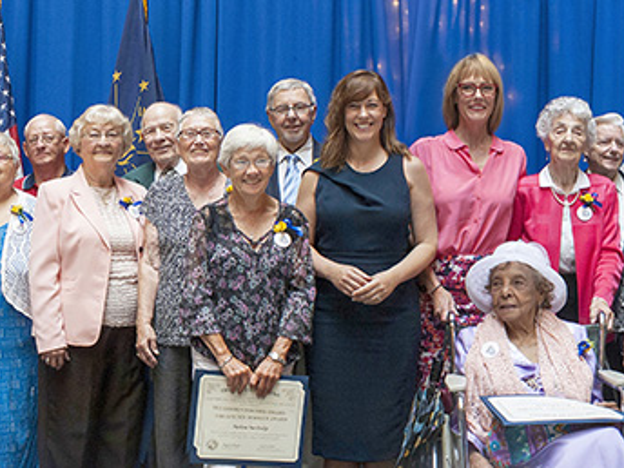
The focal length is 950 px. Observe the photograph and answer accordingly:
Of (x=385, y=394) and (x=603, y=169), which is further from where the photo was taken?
(x=603, y=169)

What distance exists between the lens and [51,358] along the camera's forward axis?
3.57m

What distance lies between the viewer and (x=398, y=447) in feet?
11.0

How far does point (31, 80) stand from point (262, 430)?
3442 millimetres

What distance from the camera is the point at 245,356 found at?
3.25 m

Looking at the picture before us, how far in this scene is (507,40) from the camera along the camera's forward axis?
17.8 ft

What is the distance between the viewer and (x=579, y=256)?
3.58 m

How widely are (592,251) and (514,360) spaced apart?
702mm

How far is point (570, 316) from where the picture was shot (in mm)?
3606

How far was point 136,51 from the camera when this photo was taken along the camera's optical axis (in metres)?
5.43

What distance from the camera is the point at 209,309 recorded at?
127 inches

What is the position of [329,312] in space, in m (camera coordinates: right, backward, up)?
(0.06, -3.35, -0.28)

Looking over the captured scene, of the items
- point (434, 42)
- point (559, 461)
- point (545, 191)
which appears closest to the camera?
point (559, 461)

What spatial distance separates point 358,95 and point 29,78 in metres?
3.18

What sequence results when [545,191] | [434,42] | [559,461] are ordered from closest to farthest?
[559,461] < [545,191] < [434,42]

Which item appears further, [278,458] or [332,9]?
[332,9]

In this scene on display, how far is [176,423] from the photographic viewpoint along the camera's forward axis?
138 inches

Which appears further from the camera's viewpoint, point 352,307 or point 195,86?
point 195,86

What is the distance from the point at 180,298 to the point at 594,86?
3055 millimetres

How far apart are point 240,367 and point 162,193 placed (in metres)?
0.77

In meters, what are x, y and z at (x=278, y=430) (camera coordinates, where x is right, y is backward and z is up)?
(-0.11, -3.19, -0.65)

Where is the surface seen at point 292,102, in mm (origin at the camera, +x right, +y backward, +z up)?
(-75, -4020, 548)

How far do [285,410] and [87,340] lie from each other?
81 centimetres
